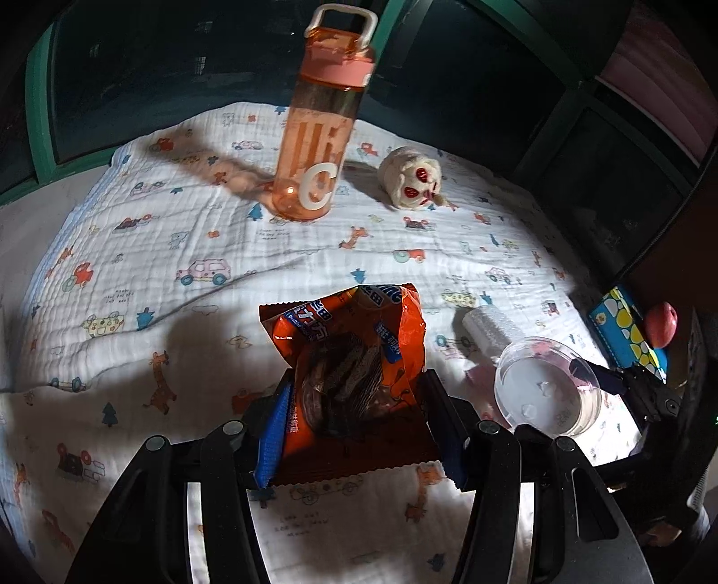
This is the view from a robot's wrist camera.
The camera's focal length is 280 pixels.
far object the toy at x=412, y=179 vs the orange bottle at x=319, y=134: The toy.
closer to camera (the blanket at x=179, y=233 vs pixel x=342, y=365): Pixel x=342, y=365.
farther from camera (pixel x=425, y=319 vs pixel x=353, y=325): Pixel x=425, y=319.
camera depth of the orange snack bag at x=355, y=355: 111 millimeters.
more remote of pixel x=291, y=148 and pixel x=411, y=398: Pixel x=291, y=148.
